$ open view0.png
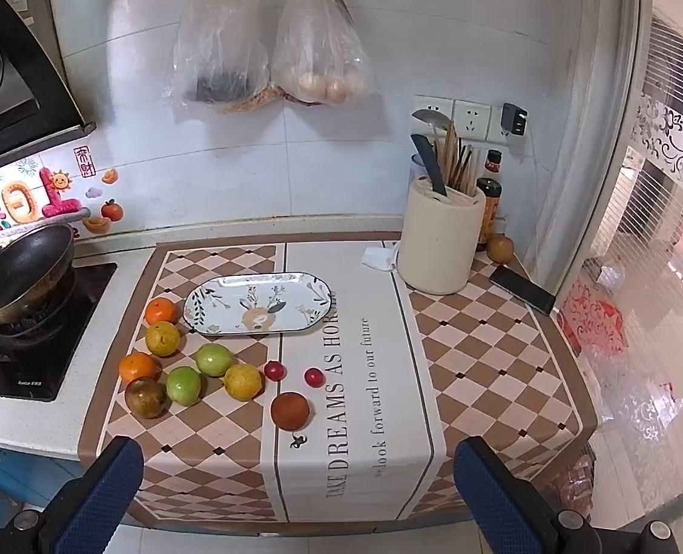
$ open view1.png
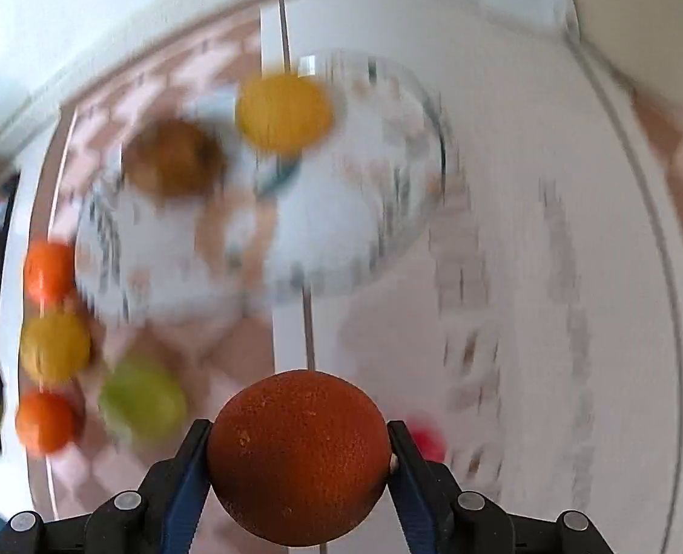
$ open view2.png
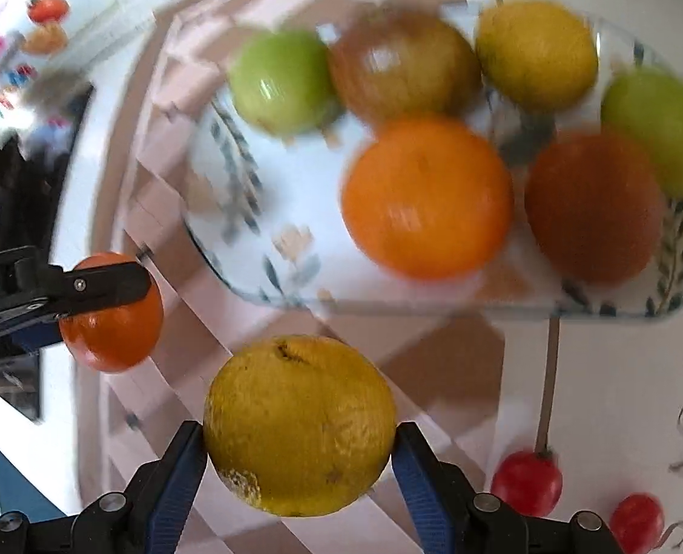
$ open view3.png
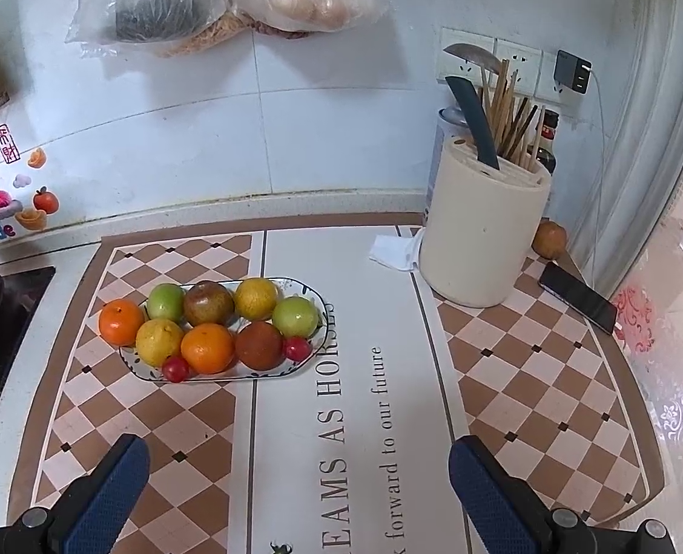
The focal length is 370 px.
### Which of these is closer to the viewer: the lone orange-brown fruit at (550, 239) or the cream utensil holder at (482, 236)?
The cream utensil holder.

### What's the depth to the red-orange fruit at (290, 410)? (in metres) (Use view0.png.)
Around 0.484 m.

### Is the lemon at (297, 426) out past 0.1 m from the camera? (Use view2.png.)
No.

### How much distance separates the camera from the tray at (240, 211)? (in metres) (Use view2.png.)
Around 0.192 m.

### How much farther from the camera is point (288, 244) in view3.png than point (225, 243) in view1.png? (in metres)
0.376 m.

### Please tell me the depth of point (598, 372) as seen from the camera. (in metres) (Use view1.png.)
Around 0.160 m.

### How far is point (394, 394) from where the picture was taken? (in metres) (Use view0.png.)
Around 0.556 m.

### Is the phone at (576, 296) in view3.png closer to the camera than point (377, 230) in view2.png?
No.

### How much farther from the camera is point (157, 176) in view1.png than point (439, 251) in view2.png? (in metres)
0.082 m.

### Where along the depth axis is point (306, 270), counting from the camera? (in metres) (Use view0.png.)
Around 0.785 m.

